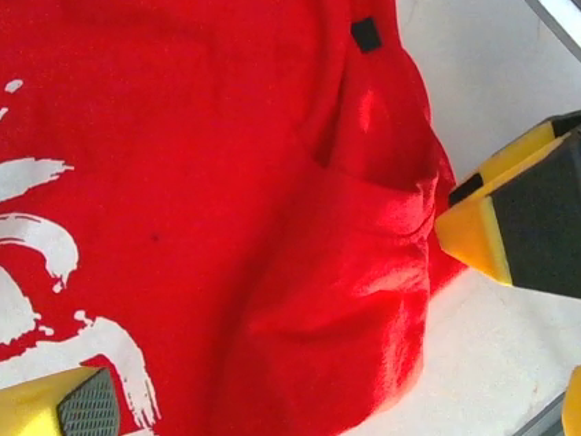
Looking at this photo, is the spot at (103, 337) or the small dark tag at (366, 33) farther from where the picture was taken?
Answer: the small dark tag at (366, 33)
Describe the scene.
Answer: A red cloth with white brushstroke-style markings lies on a pale surface, partly folded on its right side. Yellow and black gripper parts reach in from the edges, and one of them is at the cloth's right edge. A small black patch sits near the top of the fabric.
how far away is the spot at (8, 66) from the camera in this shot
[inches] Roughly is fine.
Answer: 8 inches
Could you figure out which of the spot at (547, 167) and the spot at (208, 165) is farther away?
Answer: the spot at (208, 165)
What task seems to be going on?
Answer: A gripper seems to be handling a red cloth, perhaps to fold or straighten it.
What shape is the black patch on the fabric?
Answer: It is roughly rectangular.
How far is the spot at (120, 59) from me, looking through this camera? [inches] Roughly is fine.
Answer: 9 inches
